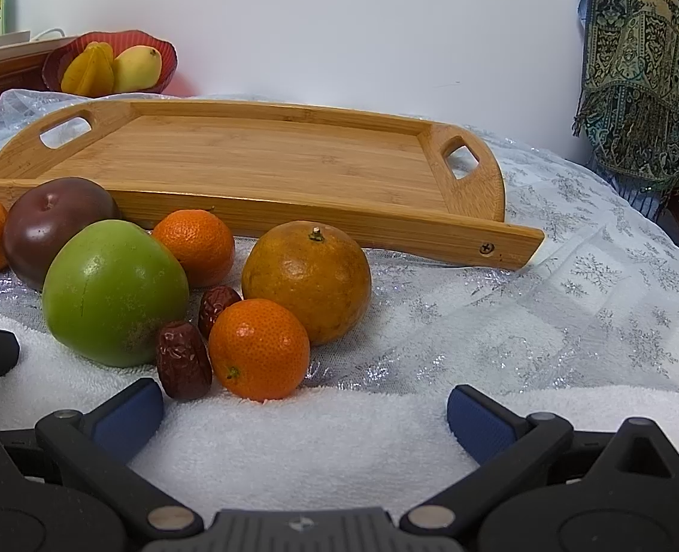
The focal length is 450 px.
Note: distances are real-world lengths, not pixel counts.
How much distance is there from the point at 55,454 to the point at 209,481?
0.057m

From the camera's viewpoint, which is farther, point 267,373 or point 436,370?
point 436,370

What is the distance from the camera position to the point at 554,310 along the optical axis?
0.717ft

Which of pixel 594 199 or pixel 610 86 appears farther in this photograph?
pixel 610 86

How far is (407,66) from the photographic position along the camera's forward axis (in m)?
0.704

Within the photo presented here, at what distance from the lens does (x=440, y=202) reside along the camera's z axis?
290 mm

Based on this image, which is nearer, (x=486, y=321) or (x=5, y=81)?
(x=486, y=321)

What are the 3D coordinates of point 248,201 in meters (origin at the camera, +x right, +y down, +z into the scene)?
(-0.046, -0.039, 0.223)

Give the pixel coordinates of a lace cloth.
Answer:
[578, 283]

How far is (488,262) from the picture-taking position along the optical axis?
0.236 m

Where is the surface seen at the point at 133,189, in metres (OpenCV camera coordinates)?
(-0.112, -0.048, 0.223)

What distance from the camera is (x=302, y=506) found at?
0.113 m

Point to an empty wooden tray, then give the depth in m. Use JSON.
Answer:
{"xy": [260, 157], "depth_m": 0.331}

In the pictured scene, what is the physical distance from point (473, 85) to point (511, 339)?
649 mm

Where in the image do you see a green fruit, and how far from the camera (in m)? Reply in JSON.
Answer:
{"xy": [114, 292], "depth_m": 0.139}

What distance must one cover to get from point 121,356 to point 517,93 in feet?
2.551

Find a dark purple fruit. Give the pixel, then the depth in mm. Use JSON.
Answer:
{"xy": [54, 226], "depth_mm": 173}

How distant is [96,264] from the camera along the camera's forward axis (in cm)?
13.9

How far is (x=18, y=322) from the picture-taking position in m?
0.167

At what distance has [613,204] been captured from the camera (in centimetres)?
43.3

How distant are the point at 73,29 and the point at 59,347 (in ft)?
2.739
